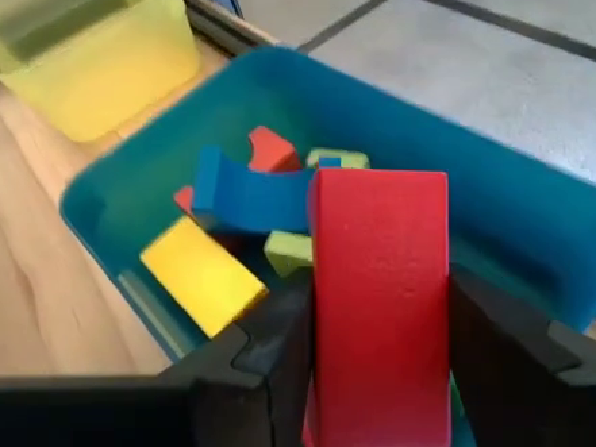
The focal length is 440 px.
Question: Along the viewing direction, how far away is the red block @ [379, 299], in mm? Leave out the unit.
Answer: 94

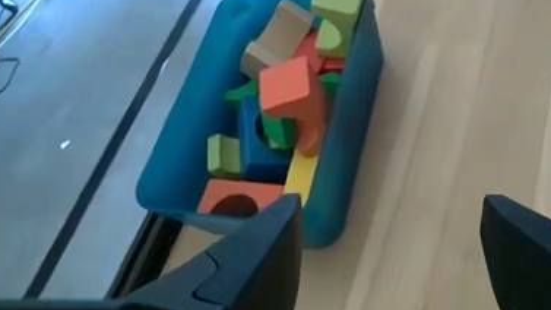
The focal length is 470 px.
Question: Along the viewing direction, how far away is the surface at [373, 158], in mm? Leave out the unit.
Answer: 323

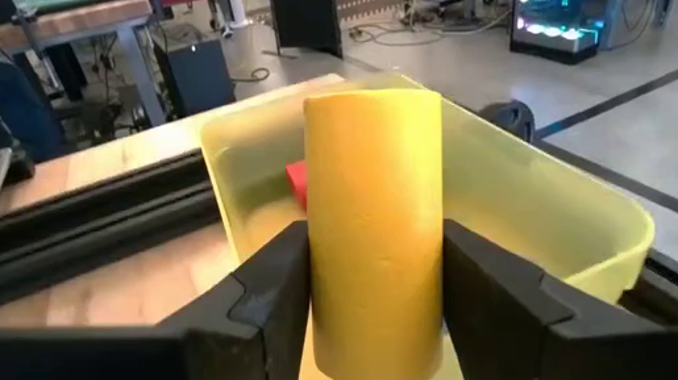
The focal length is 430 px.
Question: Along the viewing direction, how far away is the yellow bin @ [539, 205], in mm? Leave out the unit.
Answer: 185

